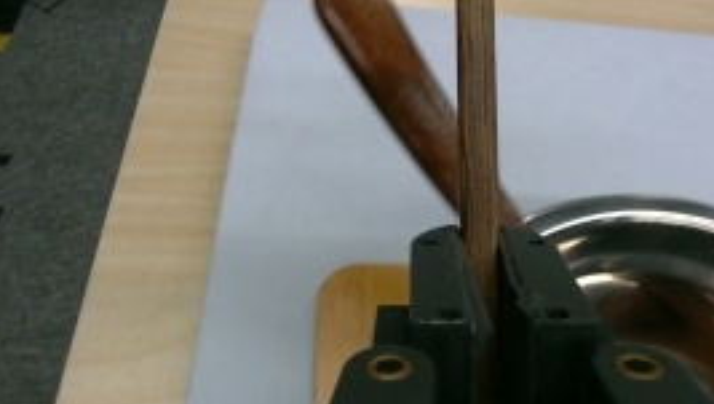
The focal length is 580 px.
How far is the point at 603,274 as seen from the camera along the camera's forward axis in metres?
0.14

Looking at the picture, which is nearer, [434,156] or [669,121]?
[434,156]

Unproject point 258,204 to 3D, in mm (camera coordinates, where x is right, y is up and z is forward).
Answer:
(-32, -1, 198)

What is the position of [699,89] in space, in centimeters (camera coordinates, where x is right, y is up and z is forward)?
(14.7, 4.9, 23.5)

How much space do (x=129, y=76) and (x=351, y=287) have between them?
1062 mm

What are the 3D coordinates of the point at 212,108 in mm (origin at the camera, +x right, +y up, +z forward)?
(-57, 38, 246)

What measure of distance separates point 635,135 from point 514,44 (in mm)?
64

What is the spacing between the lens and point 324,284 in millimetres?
177

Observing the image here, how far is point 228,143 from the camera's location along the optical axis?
23.6cm

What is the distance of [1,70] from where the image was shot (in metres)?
1.12

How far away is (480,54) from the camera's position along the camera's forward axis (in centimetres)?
9.4

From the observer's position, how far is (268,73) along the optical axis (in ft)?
0.75

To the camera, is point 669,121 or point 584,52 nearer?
point 669,121

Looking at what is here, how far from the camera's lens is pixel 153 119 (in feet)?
0.80

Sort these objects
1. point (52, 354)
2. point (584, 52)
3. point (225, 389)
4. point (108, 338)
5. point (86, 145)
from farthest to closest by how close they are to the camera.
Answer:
point (86, 145) → point (52, 354) → point (584, 52) → point (108, 338) → point (225, 389)

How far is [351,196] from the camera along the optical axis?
0.657 ft

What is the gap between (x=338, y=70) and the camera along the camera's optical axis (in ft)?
0.76

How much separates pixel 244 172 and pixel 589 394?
15.5 centimetres

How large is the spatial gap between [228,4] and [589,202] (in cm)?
20.5

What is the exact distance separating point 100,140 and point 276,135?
0.92 meters

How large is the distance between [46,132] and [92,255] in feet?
0.86

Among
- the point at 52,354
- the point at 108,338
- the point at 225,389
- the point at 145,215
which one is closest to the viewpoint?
the point at 225,389

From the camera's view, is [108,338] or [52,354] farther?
[52,354]
